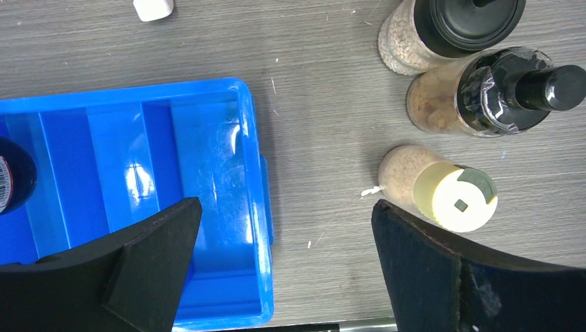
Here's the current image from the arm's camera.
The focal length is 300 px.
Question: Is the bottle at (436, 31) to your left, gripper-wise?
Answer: no

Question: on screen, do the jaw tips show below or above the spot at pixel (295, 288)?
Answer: above

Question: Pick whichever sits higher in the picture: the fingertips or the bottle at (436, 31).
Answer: the bottle at (436, 31)

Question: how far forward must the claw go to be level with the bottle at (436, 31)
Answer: 0.113 m

